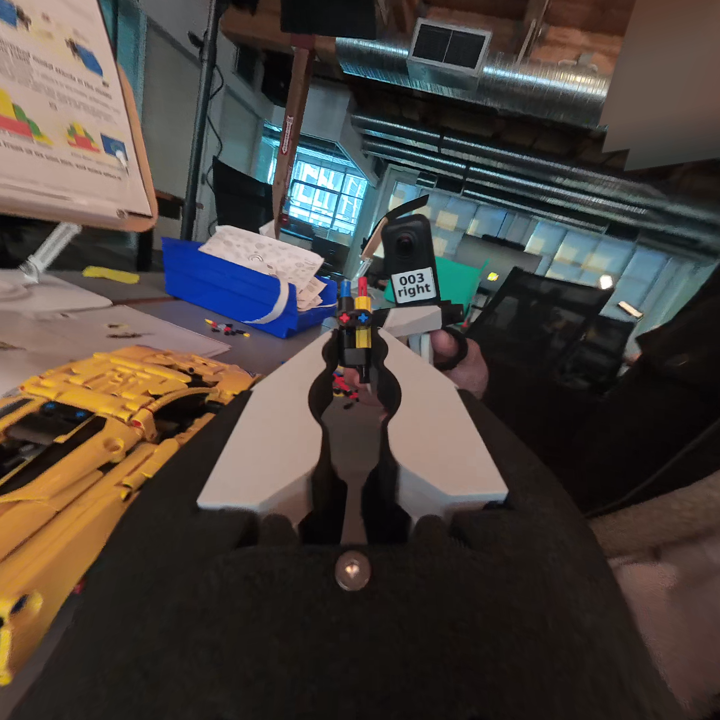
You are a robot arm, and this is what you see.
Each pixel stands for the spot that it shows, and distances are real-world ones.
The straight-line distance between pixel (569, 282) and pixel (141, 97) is 486cm.
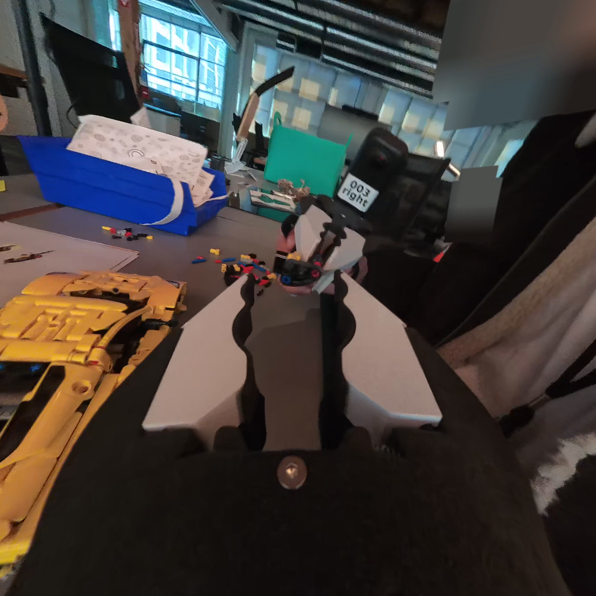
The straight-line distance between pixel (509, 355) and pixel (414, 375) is 24cm.
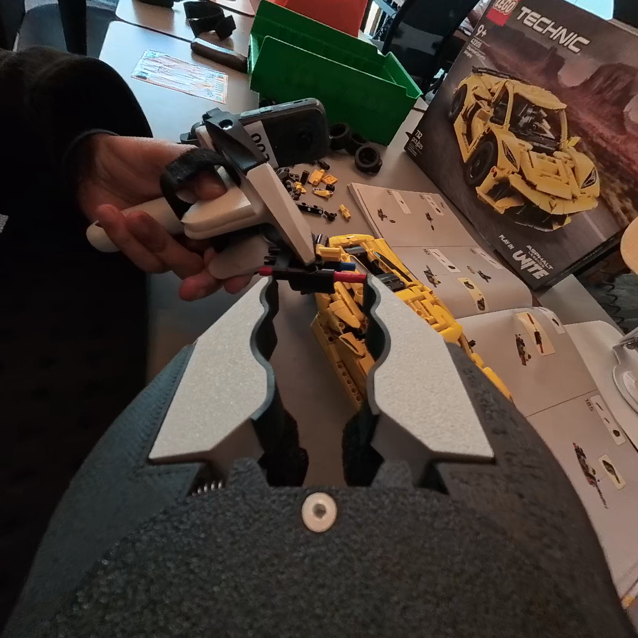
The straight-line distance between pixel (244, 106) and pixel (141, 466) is 59cm.
